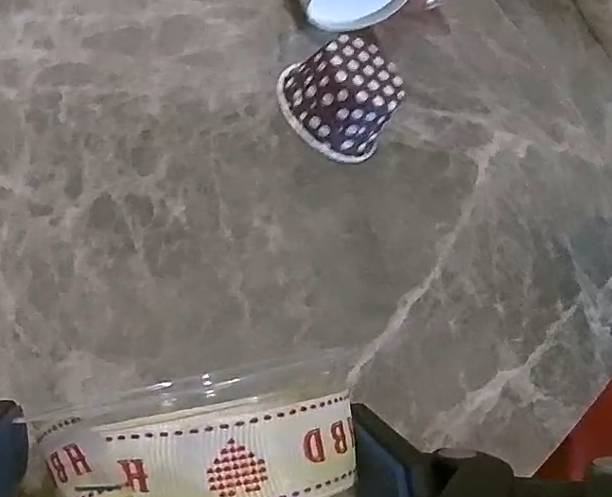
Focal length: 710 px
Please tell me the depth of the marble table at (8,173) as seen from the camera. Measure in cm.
That's 19.3 centimeters.

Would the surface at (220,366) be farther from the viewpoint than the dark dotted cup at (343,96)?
No.

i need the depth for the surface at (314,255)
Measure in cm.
The camera is 24.6 centimeters from the surface at (314,255).

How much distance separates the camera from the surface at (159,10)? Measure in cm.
About 26.5 centimeters.

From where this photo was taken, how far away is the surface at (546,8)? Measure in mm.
About 535 millimeters from the camera.

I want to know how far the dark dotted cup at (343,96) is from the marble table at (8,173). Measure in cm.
Close to 12.7 centimeters.

